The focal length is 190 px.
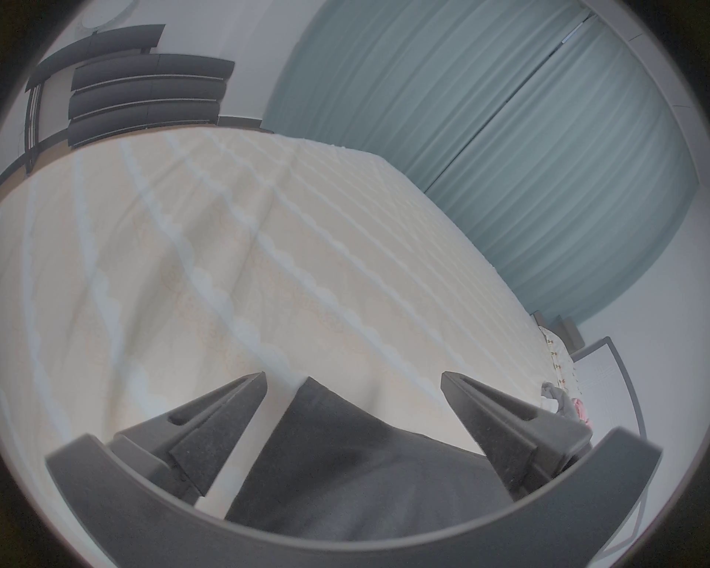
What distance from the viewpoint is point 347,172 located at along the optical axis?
47.3 centimetres

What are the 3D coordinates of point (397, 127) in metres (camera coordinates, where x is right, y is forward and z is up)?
(0.297, 1.071, 1.064)

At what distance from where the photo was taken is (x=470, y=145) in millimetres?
930

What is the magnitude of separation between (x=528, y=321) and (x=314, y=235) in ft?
3.787

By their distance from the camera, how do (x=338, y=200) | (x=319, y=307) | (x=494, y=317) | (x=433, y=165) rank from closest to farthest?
(x=319, y=307), (x=338, y=200), (x=494, y=317), (x=433, y=165)

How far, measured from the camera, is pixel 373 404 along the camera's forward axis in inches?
5.70

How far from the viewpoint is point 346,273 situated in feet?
0.738

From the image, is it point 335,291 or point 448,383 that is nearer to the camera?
point 448,383

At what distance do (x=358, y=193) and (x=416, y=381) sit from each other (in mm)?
379

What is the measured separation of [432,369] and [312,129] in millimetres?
1871

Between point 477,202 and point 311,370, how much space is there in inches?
54.66

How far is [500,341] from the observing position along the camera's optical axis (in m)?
0.387

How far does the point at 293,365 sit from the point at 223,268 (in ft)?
0.320

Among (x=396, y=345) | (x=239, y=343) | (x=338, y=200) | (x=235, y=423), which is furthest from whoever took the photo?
(x=338, y=200)

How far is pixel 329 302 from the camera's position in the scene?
0.186 m

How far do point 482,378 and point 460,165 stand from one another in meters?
1.277

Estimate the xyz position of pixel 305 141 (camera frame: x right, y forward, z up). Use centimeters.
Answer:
(-14.2, 47.6, 41.5)

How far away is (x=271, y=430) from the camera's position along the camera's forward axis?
0.319ft

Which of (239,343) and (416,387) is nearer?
(239,343)

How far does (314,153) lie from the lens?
0.438 m

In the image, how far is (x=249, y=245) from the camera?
17.1 cm

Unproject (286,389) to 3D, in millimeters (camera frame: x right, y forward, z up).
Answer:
(-46, 119, -72)

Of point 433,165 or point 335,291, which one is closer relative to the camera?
point 335,291
